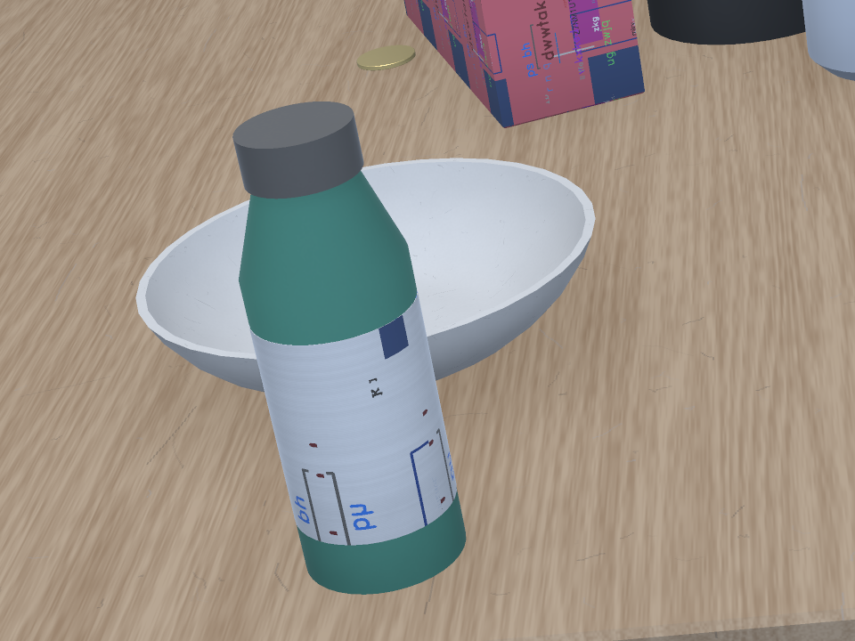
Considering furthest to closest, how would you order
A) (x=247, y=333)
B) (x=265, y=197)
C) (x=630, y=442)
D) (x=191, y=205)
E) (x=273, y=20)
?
(x=273, y=20)
(x=191, y=205)
(x=247, y=333)
(x=630, y=442)
(x=265, y=197)

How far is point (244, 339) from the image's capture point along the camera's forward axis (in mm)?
719

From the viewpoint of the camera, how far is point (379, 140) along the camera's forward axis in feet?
2.895

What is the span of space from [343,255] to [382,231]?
13 millimetres

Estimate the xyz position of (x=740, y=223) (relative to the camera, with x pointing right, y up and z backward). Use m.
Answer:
(0.104, 0.032, -0.748)

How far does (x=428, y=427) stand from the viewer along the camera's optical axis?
0.572 meters

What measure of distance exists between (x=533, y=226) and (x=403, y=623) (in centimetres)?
19.9

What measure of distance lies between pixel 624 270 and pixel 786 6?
8.48 inches

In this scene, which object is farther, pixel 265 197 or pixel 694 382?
pixel 694 382

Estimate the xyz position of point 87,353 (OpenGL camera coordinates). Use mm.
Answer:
(-113, -11, -749)

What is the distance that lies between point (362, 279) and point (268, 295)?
0.077 feet

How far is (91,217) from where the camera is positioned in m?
0.863

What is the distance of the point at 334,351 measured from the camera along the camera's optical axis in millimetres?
551

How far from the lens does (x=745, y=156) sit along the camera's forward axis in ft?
2.627

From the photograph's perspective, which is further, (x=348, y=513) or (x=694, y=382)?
(x=694, y=382)

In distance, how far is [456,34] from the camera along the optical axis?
0.913 m

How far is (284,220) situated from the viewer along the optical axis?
0.544m
